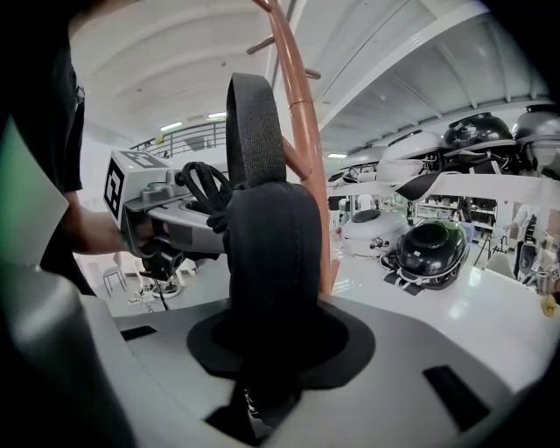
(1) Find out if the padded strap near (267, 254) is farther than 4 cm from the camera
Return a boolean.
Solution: True
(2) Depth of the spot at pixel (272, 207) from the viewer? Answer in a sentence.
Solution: The spot at pixel (272, 207) is at a depth of 6.7 cm.
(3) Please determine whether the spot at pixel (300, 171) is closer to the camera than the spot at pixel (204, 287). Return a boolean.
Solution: True
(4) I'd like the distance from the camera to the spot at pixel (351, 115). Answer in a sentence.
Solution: From where the picture was taken, the spot at pixel (351, 115) is about 57.1 cm away.
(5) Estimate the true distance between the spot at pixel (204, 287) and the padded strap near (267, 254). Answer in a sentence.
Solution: Taking depth into account, the spot at pixel (204, 287) and the padded strap near (267, 254) are 241.5 cm apart.
